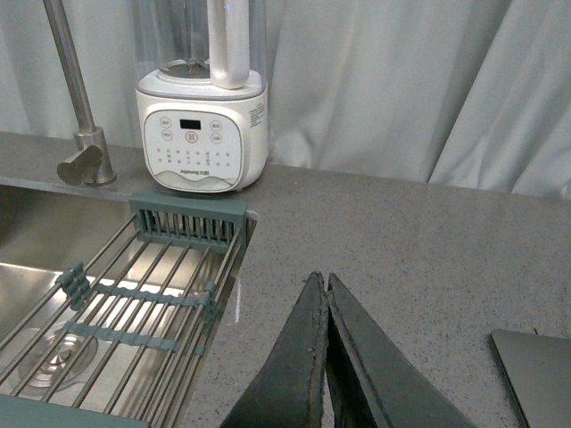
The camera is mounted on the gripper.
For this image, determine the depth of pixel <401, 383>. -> It's roughly 6.1 centimeters from the lens.
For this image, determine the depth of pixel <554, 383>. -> It's roughly 33.6 centimeters from the lens.
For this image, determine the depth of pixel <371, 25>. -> It's roughly 57.0 centimeters from the lens.
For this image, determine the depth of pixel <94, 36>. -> It's roughly 63.4 centimeters from the lens.
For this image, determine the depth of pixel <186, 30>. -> It's roughly 58.5 centimeters from the lens.
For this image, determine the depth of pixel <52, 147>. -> It's roughly 72.1 centimeters from the lens.
